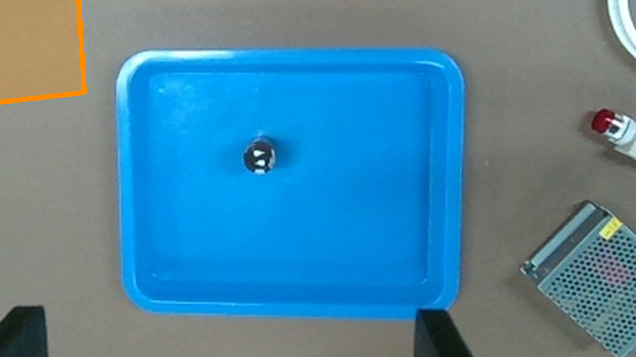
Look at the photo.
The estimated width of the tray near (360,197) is 13.3 inches.
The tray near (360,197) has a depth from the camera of 25.0 inches.
